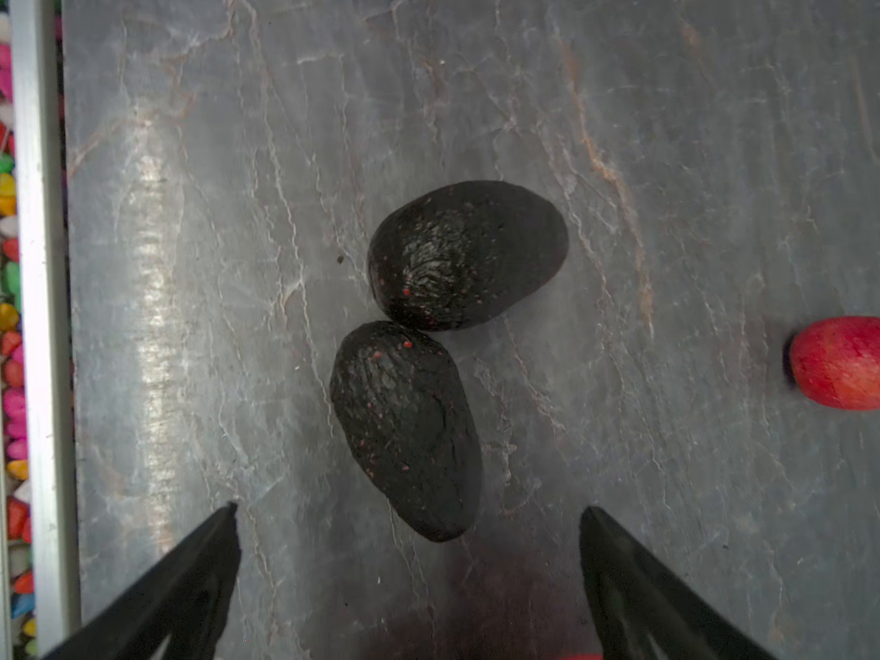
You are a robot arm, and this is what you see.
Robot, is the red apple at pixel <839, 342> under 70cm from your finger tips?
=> yes
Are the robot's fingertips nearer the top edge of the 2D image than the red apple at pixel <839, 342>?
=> no
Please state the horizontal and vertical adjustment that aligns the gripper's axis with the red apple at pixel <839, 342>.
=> right by 27.0cm, down by 2.7cm
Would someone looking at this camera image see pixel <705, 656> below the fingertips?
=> yes
